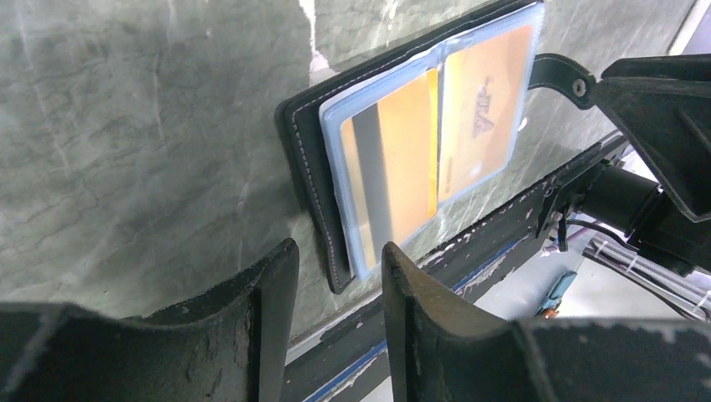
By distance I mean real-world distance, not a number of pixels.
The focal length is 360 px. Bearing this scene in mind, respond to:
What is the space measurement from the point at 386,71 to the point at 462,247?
0.614 ft

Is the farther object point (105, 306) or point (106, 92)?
point (105, 306)

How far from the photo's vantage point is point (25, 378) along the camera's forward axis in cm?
3.1

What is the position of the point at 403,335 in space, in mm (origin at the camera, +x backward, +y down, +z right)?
(-79, 29, 11)

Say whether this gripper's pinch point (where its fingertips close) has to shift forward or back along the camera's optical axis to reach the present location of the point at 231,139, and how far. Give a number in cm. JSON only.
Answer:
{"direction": "back", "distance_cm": 3.4}

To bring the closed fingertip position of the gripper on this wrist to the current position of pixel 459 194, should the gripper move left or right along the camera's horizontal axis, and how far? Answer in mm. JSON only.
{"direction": "right", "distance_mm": 70}

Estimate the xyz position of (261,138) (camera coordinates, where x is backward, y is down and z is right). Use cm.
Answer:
(-12.2, -2.2, -3.1)

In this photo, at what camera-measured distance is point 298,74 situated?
11.9 cm

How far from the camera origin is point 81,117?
8.7 centimetres

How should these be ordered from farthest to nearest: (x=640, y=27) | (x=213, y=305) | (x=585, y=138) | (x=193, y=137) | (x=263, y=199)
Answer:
(x=585, y=138), (x=640, y=27), (x=263, y=199), (x=193, y=137), (x=213, y=305)

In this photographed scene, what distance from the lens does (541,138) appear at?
0.938ft

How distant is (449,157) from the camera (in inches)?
7.44

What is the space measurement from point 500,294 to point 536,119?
0.238 metres

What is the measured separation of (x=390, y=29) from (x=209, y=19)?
6.8 centimetres

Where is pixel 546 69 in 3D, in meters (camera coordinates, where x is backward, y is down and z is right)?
(-0.210, -0.078, 0.112)

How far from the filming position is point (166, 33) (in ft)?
0.295

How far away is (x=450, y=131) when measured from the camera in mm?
178

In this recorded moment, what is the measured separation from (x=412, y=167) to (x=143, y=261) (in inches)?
4.50

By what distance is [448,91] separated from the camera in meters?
0.162

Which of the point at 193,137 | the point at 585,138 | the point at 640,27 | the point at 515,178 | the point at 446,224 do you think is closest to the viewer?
the point at 193,137

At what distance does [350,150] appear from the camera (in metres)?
0.136

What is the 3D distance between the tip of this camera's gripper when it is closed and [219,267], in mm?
47

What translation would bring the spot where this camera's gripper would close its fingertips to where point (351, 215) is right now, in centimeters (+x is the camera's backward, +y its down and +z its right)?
(-0.5, -1.2, 0.5)

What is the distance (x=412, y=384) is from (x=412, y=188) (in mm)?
116

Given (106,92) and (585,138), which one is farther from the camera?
(585,138)

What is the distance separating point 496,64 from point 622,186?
303 millimetres
